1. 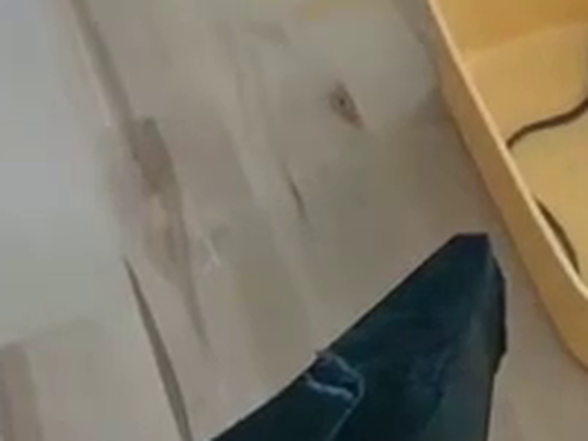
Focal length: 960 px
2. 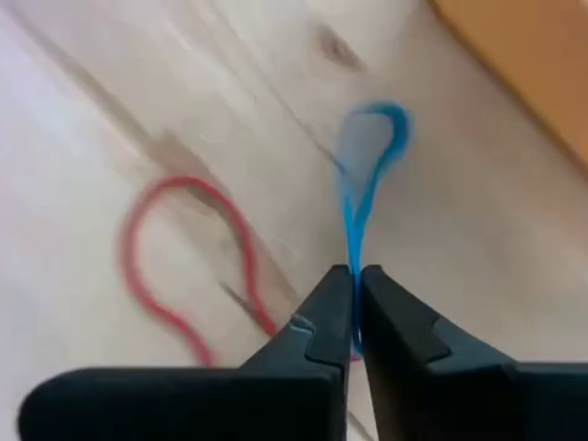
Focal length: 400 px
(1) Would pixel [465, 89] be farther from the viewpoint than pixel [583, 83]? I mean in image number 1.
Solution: Nope.
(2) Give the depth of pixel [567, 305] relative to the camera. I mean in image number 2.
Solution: That's 12.5 centimeters.
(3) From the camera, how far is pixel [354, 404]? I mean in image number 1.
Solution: I'd estimate 6.9 centimeters.
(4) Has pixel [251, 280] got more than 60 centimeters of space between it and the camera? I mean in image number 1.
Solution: Nope.
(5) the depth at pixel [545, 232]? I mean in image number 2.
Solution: 12.8 centimeters, roughly.
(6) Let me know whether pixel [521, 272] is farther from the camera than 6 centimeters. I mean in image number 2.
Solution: Yep.
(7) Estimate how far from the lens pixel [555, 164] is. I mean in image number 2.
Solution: It's 12.9 centimeters away.
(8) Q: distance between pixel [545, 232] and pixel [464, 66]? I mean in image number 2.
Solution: Looks like 6.3 centimeters.
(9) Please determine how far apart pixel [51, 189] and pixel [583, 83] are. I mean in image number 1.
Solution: Roughly 18.3 centimeters in a straight line.
